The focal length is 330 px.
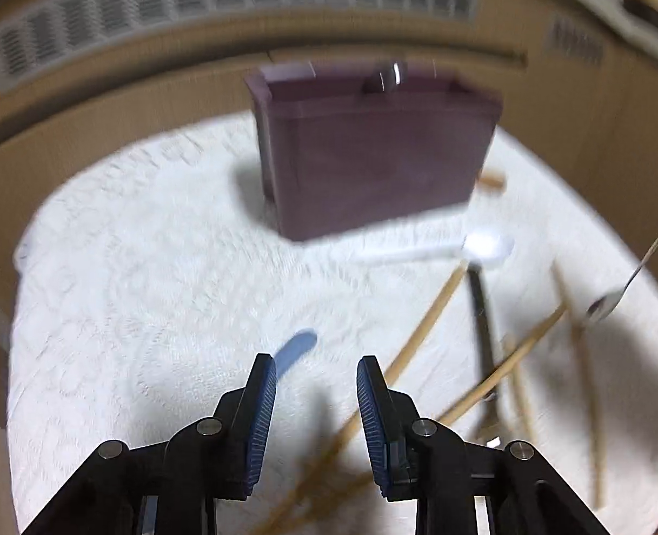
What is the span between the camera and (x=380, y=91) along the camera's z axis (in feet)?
0.756

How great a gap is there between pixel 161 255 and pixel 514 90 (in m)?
0.588

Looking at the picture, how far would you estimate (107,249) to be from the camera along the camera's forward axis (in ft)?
0.759

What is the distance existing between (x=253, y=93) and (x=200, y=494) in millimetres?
207

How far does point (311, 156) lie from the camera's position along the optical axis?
18.8 centimetres

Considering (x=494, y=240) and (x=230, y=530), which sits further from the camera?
(x=494, y=240)

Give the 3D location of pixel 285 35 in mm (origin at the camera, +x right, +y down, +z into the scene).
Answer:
(-43, -248, 291)

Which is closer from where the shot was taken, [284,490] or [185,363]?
[284,490]

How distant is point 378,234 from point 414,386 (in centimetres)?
12.2

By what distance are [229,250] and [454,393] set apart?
7.11 inches

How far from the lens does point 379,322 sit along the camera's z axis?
0.205 m

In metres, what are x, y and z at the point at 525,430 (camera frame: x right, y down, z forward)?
(0.119, 0.096, 0.157)

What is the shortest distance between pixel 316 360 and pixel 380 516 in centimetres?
9.6

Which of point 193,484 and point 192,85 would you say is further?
point 192,85

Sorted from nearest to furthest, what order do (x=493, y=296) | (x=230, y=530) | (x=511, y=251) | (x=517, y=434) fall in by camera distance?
(x=230, y=530) → (x=517, y=434) → (x=493, y=296) → (x=511, y=251)

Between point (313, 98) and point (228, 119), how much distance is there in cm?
15.3

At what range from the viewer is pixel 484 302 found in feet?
0.717

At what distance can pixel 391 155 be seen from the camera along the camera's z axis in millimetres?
207

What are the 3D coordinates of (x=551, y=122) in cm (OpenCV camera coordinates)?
(48.2, -31.3, 55.0)

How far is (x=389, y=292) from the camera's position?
0.721 feet

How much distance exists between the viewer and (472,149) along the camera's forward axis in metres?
0.230

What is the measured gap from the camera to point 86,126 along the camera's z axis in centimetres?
26.1

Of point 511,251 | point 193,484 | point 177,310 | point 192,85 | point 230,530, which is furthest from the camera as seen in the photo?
point 192,85
